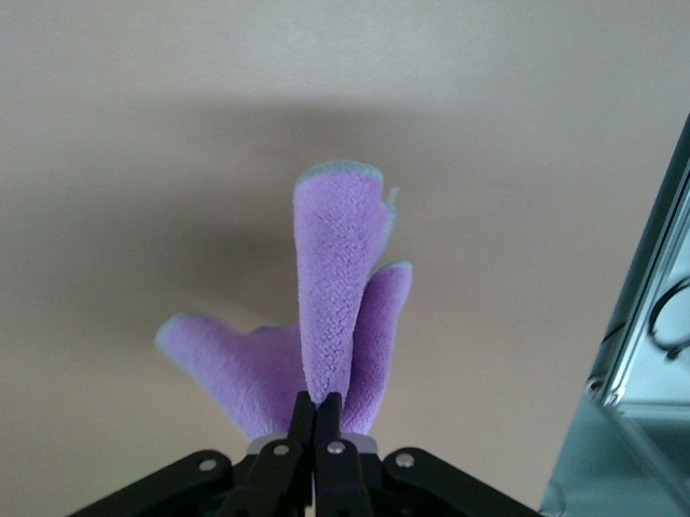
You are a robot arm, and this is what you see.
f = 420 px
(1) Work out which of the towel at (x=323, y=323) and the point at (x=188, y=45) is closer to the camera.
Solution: the towel at (x=323, y=323)
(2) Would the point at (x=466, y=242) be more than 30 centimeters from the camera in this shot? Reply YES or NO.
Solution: YES
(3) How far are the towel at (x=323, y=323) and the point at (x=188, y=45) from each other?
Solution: roughly 25.6 centimeters
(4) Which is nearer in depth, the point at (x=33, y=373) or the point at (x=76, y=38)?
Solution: the point at (x=76, y=38)
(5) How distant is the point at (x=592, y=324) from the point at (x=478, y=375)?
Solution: roughly 12.2 centimeters
